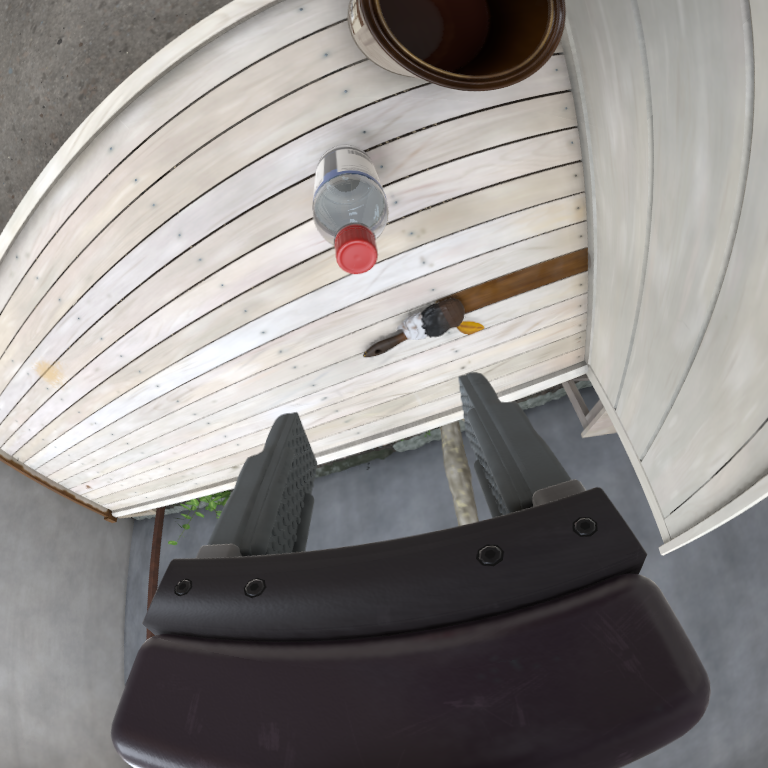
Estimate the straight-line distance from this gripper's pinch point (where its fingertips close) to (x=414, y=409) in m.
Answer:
0.741

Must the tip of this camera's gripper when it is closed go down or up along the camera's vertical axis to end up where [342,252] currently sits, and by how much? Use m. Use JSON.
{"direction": "up", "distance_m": 0.119}

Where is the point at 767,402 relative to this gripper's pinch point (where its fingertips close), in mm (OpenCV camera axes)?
(397, 3, 75)

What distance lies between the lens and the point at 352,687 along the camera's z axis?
3.8 cm

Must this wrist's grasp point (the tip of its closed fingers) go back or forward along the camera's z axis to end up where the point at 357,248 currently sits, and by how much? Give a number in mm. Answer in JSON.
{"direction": "forward", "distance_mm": 119}

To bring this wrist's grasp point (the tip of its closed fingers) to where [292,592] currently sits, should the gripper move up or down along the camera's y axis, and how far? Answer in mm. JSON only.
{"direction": "down", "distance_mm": 21}

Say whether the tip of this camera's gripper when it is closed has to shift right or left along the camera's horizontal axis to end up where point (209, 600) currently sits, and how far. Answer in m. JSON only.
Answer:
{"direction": "left", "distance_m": 0.033}

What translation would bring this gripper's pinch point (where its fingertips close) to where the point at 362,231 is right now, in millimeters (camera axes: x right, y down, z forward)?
(-17, -139, 123)

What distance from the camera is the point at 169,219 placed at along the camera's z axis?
44.2 centimetres

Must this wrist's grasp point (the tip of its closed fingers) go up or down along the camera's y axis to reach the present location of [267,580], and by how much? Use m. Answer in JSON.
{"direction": "down", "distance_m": 0.021}

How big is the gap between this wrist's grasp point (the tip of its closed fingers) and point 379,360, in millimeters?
588

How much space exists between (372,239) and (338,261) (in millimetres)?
33

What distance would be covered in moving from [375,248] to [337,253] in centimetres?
3.0

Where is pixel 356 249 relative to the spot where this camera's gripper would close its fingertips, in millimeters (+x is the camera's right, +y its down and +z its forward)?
(-21, -121, 120)

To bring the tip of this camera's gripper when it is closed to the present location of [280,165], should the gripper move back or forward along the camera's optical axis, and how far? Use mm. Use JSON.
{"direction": "forward", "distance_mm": 261}

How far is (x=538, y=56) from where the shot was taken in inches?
7.69

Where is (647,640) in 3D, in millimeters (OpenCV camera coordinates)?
(35, 34, 31)

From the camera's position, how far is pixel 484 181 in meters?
0.465

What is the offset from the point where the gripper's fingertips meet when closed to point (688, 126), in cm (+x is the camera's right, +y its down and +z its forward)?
(29.4, -26.4, 4.7)

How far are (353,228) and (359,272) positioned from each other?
37 millimetres
